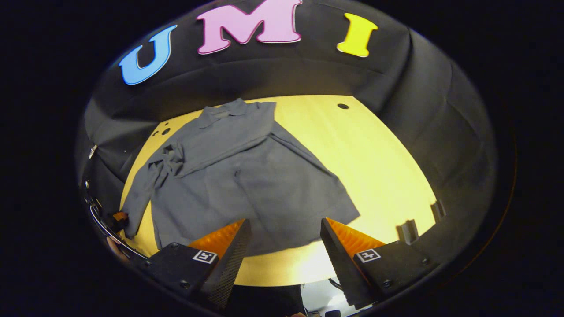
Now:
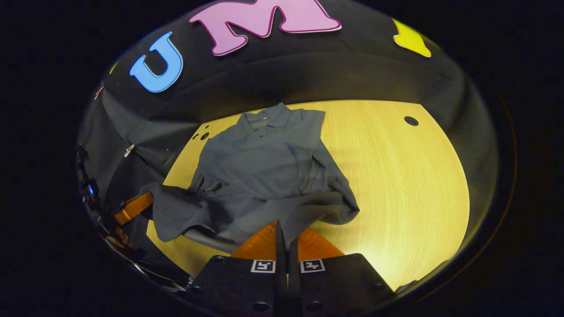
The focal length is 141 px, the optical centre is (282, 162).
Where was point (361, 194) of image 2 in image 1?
[314, 150]
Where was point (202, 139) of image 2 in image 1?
[163, 134]
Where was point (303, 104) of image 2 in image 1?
[255, 100]
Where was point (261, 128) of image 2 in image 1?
[224, 117]
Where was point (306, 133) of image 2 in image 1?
[262, 118]
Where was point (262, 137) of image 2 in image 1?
[225, 123]
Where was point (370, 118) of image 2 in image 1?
[311, 106]
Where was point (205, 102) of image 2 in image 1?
[172, 98]
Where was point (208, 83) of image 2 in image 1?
[182, 78]
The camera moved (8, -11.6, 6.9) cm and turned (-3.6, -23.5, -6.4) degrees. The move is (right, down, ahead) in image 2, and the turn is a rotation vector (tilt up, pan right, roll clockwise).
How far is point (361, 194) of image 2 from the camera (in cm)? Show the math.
Match in image 1: (314, 150)
Lens distortion: too large to triangulate
Estimated depth ≈ 24.8 cm
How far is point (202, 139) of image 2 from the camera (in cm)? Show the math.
Match in image 1: (163, 134)
Lens distortion: too large to triangulate
Estimated depth ≈ 59.2 cm
